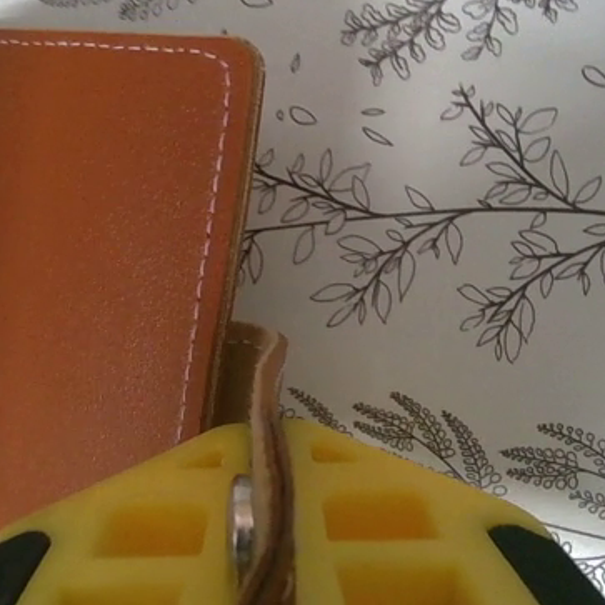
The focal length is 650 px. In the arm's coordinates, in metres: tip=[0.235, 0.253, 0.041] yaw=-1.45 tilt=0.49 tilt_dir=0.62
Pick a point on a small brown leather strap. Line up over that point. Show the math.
Small brown leather strap: pixel (257, 382)
Spot straight below the gripper: (303, 394)
Gap right in the picture ≈ -0.001 m
Gap up in the picture ≈ 0.010 m
Picture right, in the arm's axes = (cos(yaw), sin(yaw)) = (cos(-1.45), sin(-1.45)) = (0.121, -0.993)
Picture up, in the arm's axes = (-sin(yaw), cos(yaw)) = (0.993, 0.121)
Move = gap right × picture right + gap up × picture up = -0.001 × (0.121, -0.993) + 0.010 × (0.993, 0.121) = (0.010, 0.002) m
Target = tip + move = (0.235, 0.253) + (0.010, 0.002) = (0.245, 0.255) m
Distance to move = √(0.010² + 0.002²) = 0.010 m
Lined up before the move (within 0.02 m)? 0.010 < 0.02, so yes
